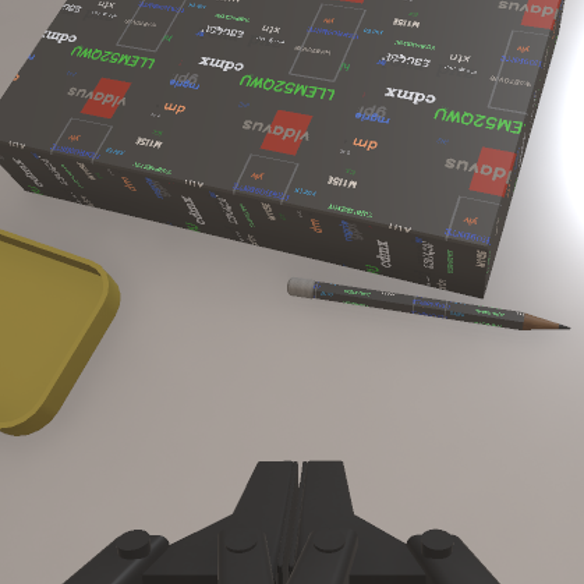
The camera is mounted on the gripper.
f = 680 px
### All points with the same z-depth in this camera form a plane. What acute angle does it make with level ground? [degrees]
About 30°

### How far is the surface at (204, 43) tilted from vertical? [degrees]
About 90°

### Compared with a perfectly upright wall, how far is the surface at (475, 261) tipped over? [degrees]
About 0°

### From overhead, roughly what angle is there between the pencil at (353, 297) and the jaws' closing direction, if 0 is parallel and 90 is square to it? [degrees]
About 13°

